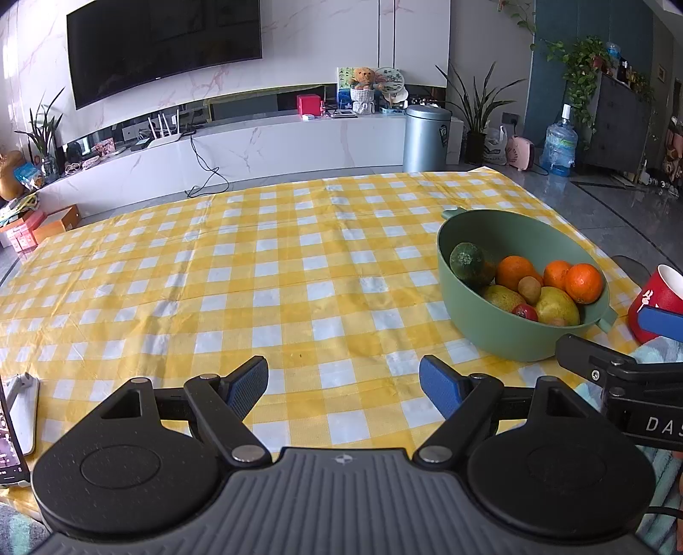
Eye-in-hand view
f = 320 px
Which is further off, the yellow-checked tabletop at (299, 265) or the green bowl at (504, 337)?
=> The yellow-checked tabletop.
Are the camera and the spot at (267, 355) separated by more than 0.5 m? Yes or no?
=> No.
